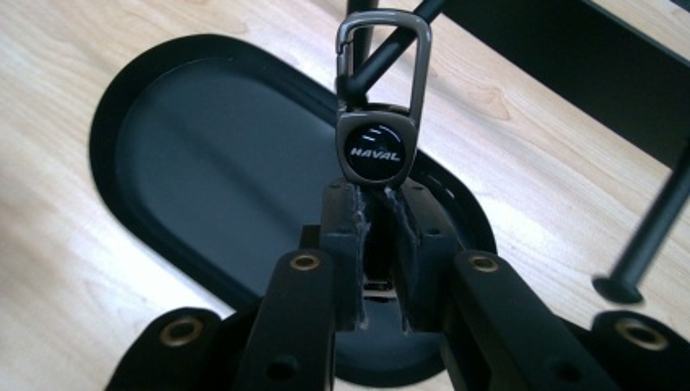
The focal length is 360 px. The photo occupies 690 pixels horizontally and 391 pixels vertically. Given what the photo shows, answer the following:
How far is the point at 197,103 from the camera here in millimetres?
269

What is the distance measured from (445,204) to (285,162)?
0.123 m

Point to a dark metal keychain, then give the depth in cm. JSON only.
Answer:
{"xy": [375, 147], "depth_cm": 8.1}

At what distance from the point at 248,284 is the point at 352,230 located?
194mm

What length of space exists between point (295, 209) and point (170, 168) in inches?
3.85

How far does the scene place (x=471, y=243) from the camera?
0.258m

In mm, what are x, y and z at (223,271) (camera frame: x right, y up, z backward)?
(-86, -54, -251)

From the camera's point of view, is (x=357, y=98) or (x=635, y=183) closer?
(x=357, y=98)

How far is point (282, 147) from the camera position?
26.6 centimetres

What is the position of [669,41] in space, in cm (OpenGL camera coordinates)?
(27.5, 13.0, -29.8)

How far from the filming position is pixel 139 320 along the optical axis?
24.5cm

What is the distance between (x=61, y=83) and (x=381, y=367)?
319mm

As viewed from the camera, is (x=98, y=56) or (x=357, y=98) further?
(x=98, y=56)

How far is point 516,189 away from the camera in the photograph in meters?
0.272

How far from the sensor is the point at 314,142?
0.267 metres

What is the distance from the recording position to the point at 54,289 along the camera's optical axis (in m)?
0.247

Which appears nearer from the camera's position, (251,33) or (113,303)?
(113,303)

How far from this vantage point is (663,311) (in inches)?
10.31
